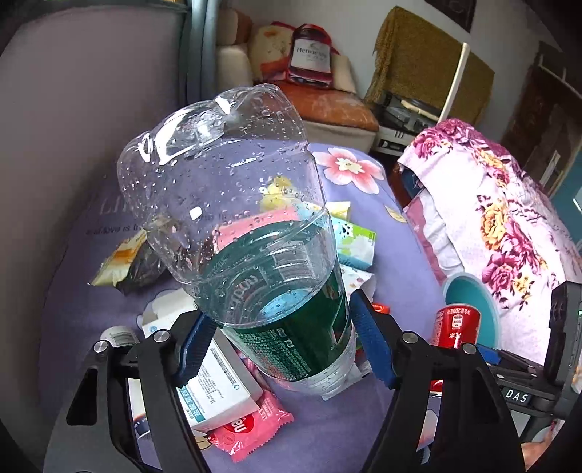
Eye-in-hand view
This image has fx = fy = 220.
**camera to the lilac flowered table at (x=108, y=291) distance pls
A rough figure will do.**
Somewhere near 8 inches.

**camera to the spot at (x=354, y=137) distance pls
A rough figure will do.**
Somewhere near 41 inches.

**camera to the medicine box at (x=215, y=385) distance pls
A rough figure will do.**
Somewhere near 6 inches.

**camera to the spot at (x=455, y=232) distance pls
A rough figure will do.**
Somewhere near 20 inches.

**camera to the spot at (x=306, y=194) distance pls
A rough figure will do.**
Somewhere near 3 inches.

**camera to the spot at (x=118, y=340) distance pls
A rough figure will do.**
Somewhere near 6 inches.

